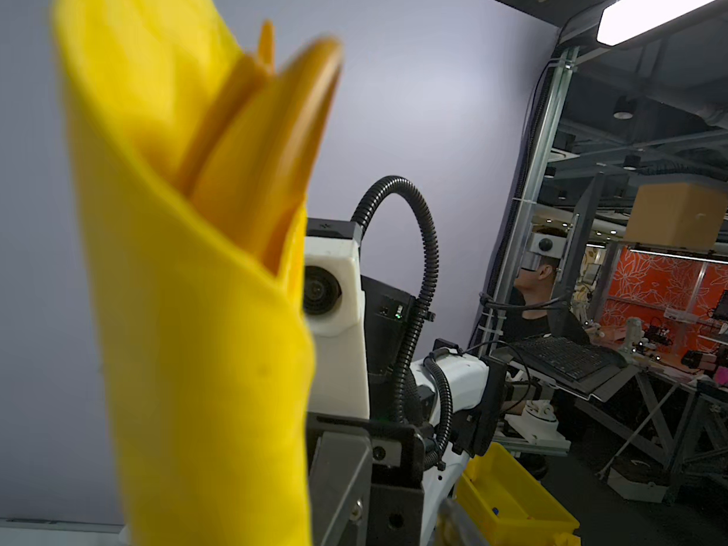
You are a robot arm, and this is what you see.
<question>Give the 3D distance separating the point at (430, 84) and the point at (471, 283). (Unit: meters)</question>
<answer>0.34 m.</answer>
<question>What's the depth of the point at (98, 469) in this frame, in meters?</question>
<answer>0.65 m.</answer>
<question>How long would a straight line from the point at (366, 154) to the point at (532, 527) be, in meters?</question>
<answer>0.73 m.</answer>
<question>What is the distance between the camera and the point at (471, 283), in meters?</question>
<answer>0.78 m.</answer>
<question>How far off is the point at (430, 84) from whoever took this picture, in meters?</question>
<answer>0.69 m.</answer>
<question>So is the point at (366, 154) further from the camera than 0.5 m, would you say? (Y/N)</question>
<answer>Y.</answer>
